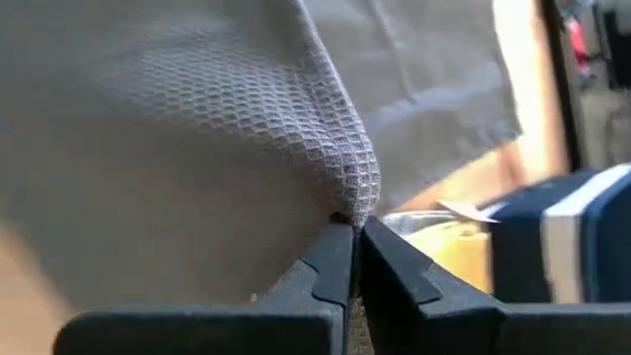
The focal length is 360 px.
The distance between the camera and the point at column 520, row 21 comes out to 43.6 centimeters.
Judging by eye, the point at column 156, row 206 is 22.7 centimeters from the camera.
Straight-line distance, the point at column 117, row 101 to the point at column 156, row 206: 6.8 centimeters.
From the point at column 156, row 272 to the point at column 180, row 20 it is 16.3 centimeters.
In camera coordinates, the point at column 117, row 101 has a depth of 21.9 centimeters.
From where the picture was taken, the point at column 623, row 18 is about 211.7 centimeters away.
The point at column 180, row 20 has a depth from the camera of 23.4 centimeters.
